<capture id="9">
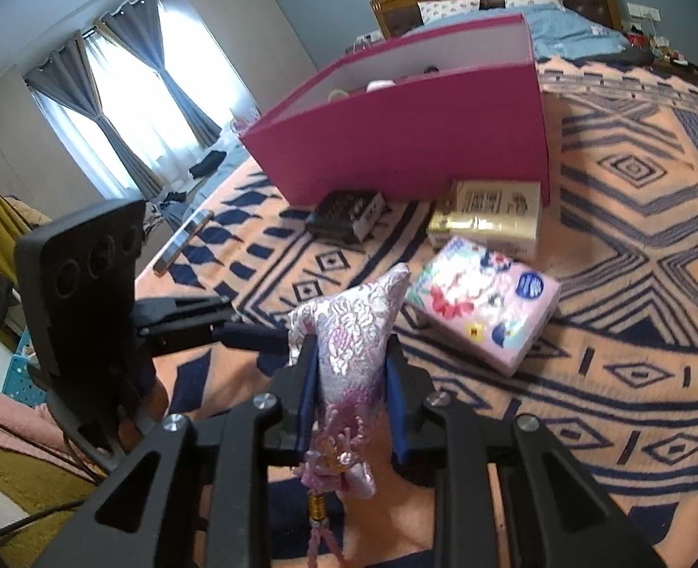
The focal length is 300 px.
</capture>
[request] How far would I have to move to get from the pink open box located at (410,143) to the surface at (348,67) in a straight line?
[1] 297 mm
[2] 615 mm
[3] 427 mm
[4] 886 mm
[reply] [1] 297 mm
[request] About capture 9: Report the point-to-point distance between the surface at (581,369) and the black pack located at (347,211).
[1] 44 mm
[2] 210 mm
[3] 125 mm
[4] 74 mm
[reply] [2] 210 mm
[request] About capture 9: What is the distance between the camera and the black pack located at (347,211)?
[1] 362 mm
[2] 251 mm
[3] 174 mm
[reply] [2] 251 mm
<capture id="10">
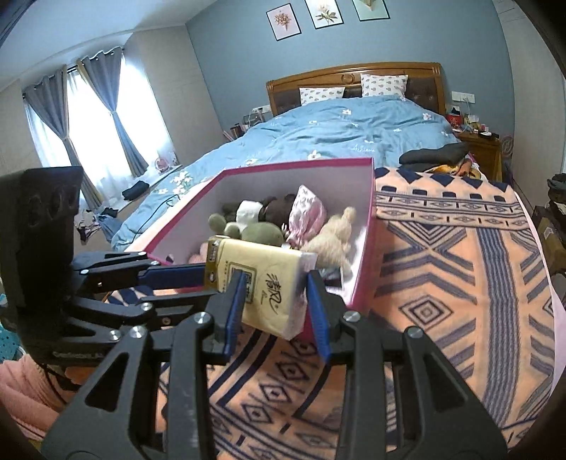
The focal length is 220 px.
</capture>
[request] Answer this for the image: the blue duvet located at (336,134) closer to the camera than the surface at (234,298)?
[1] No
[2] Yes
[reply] [1] No
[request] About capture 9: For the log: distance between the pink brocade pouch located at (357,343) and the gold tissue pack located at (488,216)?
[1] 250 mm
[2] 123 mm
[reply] [2] 123 mm
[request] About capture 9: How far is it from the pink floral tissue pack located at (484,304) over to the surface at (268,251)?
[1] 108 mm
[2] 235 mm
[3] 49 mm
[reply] [2] 235 mm
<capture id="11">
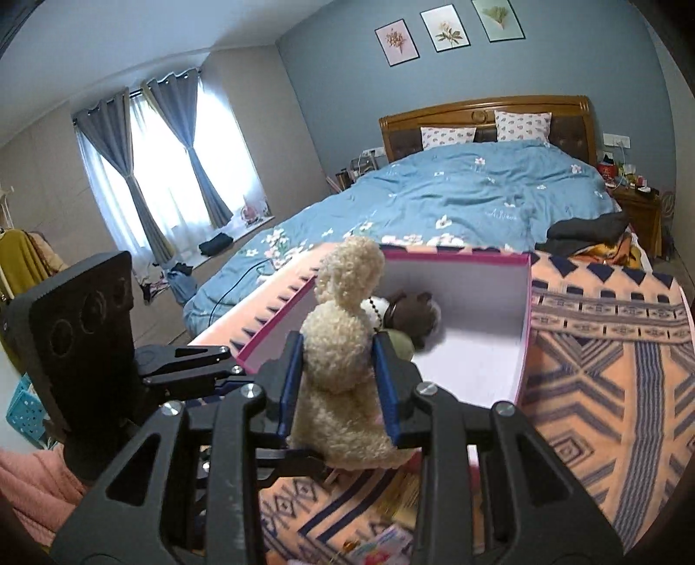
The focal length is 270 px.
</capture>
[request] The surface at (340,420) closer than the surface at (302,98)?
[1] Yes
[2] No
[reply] [1] Yes
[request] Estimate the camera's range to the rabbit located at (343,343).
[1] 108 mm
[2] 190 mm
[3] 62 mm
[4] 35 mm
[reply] [1] 108 mm
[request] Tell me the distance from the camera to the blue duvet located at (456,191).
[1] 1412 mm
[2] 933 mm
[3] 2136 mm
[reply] [2] 933 mm
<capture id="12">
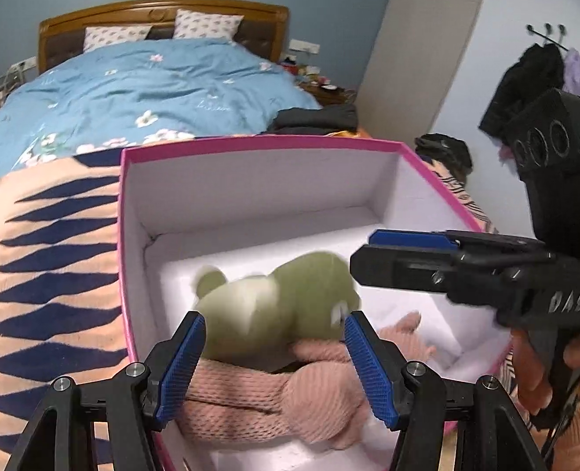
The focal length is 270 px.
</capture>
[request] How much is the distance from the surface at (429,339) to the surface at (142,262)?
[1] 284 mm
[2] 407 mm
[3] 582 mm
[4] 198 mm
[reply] [1] 284 mm
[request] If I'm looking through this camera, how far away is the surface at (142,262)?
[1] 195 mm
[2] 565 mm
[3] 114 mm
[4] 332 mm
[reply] [1] 195 mm
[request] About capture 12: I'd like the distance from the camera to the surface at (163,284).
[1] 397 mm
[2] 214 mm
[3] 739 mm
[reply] [2] 214 mm
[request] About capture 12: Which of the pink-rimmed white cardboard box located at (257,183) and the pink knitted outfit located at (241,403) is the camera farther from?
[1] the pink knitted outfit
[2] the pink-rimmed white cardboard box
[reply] [2] the pink-rimmed white cardboard box
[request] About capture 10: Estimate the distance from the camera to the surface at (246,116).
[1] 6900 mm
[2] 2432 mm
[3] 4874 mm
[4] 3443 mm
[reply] [2] 2432 mm
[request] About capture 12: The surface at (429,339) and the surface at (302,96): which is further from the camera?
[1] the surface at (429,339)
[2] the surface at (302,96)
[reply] [2] the surface at (302,96)
